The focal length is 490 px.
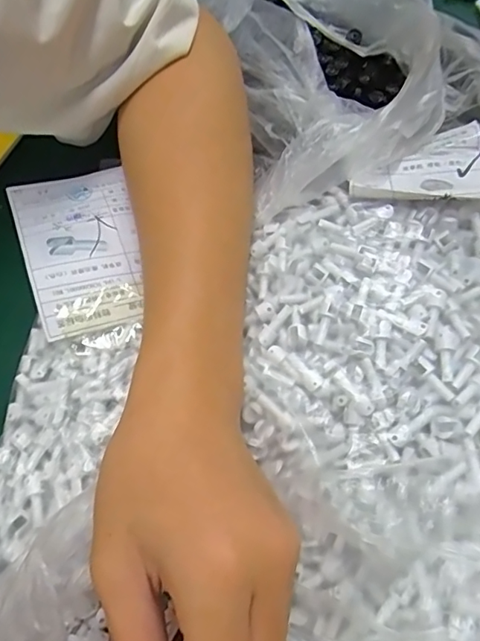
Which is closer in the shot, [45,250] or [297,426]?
[297,426]

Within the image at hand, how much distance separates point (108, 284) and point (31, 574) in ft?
0.455

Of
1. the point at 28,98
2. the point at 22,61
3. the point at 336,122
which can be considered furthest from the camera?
the point at 336,122

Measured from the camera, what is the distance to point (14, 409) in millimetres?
246

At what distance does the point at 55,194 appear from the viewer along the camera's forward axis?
28.9cm

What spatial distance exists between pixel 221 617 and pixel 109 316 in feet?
0.520

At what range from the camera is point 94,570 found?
6.63 inches

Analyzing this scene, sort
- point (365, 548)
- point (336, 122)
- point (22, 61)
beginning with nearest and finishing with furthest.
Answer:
point (365, 548)
point (22, 61)
point (336, 122)

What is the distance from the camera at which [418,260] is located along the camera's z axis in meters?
0.243

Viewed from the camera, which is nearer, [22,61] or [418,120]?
[22,61]

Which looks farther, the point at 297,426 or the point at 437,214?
the point at 437,214

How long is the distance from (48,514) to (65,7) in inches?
9.10

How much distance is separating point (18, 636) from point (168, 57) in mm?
274

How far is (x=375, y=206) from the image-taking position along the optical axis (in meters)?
0.258

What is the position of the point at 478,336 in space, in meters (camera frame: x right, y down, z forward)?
(0.113, 0.008, 0.230)

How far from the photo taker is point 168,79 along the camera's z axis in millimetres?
263

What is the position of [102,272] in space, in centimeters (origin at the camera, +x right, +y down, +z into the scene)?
(-7.3, -2.5, 26.4)

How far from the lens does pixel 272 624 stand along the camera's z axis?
0.148 m

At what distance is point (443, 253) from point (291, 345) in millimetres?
91

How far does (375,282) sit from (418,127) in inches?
3.96

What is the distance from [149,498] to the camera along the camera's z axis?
160 mm

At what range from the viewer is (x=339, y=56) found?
345mm

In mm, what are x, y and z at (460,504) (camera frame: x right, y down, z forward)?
(96, 80, 210)
